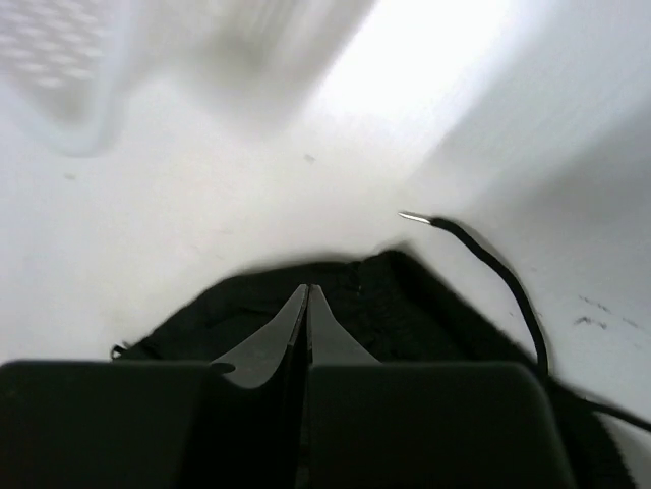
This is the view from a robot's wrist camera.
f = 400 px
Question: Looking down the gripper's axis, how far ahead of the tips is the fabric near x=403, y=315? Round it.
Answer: 4 cm

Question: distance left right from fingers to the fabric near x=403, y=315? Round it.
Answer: Right by 6 cm

